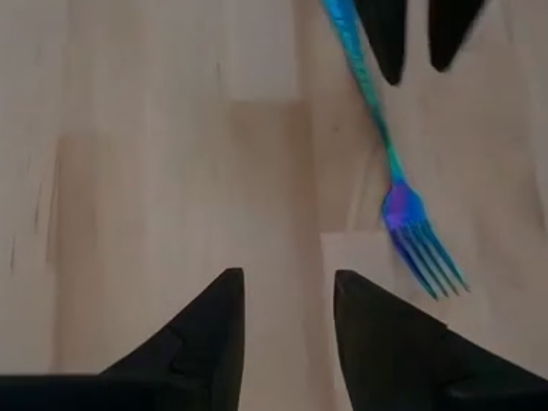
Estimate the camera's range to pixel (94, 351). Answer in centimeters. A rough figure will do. about 22 centimeters
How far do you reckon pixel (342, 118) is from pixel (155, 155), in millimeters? about 110 millimeters
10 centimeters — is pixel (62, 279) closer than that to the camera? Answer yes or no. no
